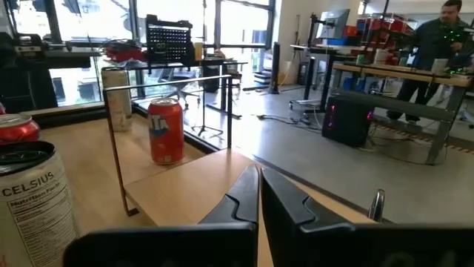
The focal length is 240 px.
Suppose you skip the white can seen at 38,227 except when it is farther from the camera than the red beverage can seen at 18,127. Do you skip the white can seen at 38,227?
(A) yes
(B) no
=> A
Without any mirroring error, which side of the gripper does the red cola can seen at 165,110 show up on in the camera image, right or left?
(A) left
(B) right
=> A
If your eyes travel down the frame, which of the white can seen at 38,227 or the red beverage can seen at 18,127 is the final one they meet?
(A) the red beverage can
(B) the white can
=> B
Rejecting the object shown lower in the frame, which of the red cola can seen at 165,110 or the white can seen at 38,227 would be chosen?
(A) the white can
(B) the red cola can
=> B
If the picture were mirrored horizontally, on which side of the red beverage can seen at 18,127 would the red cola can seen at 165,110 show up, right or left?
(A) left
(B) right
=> A
